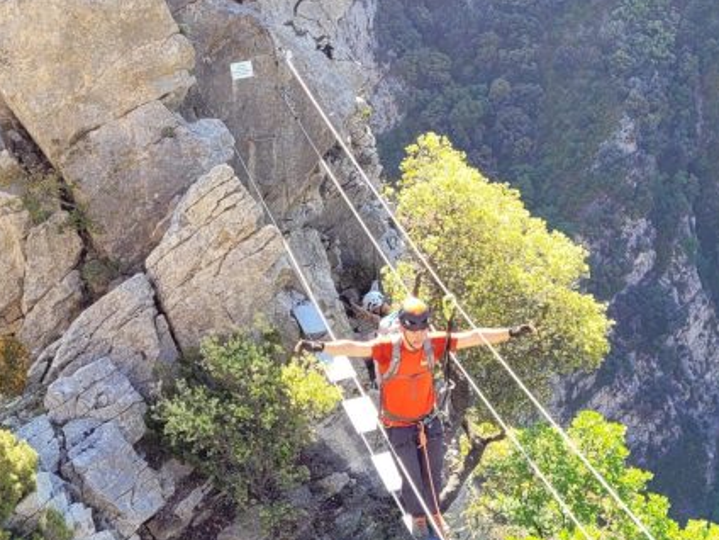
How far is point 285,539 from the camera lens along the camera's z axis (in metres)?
20.2

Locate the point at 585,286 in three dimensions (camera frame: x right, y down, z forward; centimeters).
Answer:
(1580, 111, 7707)

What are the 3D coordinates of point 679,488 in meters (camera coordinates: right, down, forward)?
(21.61, 14.76, 73.64)

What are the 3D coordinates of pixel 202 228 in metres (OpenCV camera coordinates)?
(-2.72, -0.72, 19.98)

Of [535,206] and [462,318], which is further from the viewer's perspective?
[535,206]

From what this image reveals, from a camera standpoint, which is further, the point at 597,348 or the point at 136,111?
the point at 597,348

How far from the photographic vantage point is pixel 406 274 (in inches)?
918

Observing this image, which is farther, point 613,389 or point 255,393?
point 613,389

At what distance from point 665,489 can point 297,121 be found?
190ft

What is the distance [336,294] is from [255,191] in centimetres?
264

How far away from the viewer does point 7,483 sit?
16343 millimetres

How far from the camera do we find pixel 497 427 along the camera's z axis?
23404 mm

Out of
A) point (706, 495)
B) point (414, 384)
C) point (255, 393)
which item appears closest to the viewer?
point (414, 384)

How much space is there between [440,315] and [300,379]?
4698mm

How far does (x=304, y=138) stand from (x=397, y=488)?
865cm

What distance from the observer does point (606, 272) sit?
77761mm

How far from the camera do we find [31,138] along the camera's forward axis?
2201 cm

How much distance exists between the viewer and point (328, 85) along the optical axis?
24.0 m

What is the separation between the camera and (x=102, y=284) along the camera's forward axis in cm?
2087

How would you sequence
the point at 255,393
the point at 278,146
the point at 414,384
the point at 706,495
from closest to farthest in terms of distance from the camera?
the point at 414,384, the point at 255,393, the point at 278,146, the point at 706,495

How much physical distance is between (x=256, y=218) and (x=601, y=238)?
61.4 metres

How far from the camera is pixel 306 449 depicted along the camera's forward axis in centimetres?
2097

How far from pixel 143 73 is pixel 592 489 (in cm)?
1094
